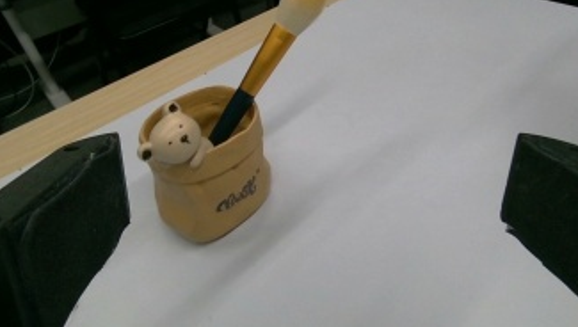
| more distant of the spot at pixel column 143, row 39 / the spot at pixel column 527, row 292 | the spot at pixel column 143, row 39 |
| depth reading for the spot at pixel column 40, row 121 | 16.4 in |
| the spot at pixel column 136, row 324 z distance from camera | 9.2 in |
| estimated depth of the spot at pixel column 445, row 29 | 18.0 in |
